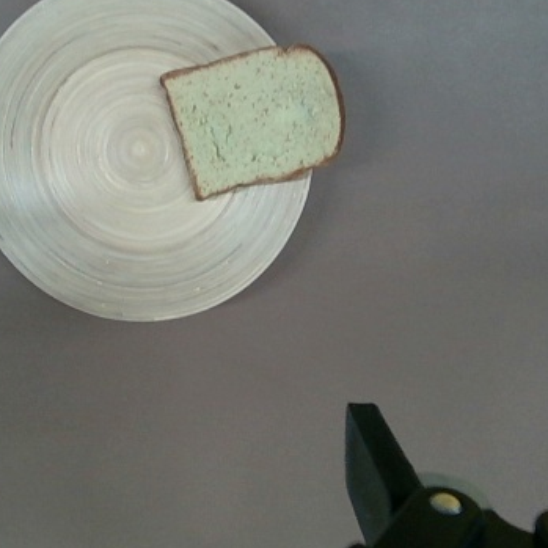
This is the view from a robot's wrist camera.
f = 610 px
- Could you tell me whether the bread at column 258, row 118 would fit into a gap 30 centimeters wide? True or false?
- true
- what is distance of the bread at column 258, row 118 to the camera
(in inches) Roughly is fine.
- 20 inches from the camera.
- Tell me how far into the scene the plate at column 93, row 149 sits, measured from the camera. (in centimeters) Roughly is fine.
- 55 centimeters, roughly.
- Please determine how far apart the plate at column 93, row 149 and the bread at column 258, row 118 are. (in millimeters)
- Straight line: 157 millimeters.
